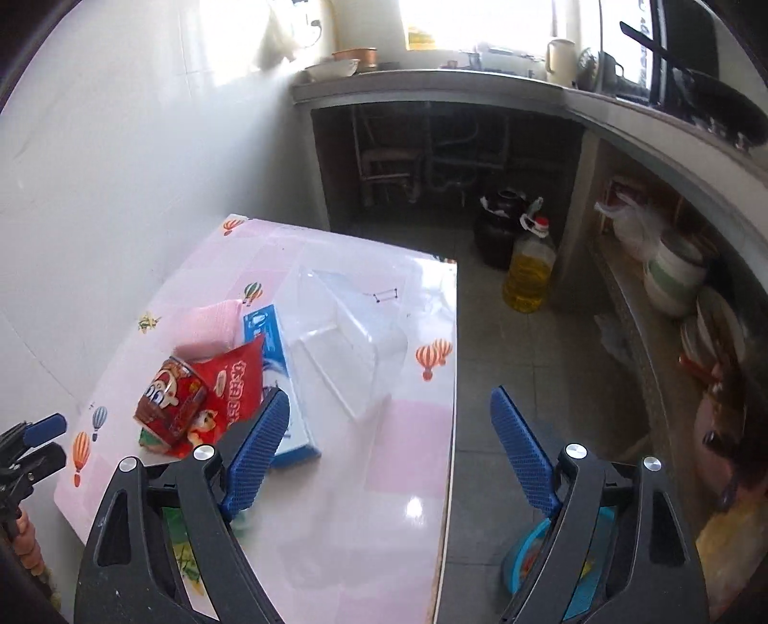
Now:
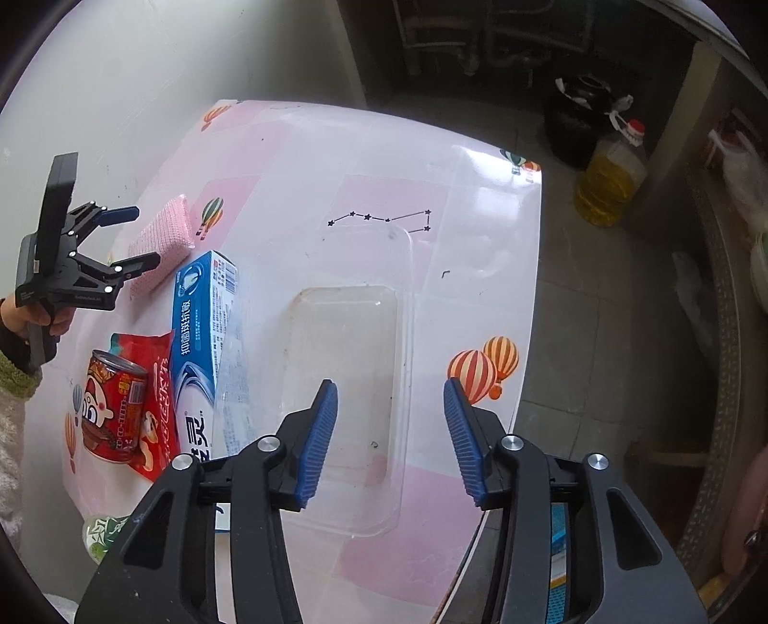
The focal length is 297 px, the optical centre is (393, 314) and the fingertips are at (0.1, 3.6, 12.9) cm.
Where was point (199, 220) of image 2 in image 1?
[243, 295]
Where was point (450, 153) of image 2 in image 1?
[403, 259]
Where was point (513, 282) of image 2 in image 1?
[444, 315]
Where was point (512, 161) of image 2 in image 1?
[440, 260]
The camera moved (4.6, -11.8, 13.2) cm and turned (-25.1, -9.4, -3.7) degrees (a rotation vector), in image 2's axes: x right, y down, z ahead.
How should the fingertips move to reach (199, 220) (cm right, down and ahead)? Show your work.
Same point in image 1: (243, 295)
Lens distortion: too large to triangulate
Depth ≈ 22.9 cm
Right of the camera ≈ -18.5 cm
Down from the camera ≈ -9.0 cm
Offset = (right, down, depth) - fingertips = (-18.5, -9.0, 22.9) - (0.1, 3.6, 12.9) = (-18.6, -12.6, 10.0) cm
Between the fingers? no
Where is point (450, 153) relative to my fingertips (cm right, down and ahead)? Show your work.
Same point in image 1: (403, 259)
Lens distortion: too large to triangulate
Depth ≈ 21.5 cm
Right of the camera ≈ 4.7 cm
Down from the camera ≈ -13.3 cm
Offset = (right, down, depth) - fingertips = (4.7, -13.3, 21.5) - (0.1, 3.6, 12.9) = (4.6, -16.9, 8.6) cm
Between the fingers? no
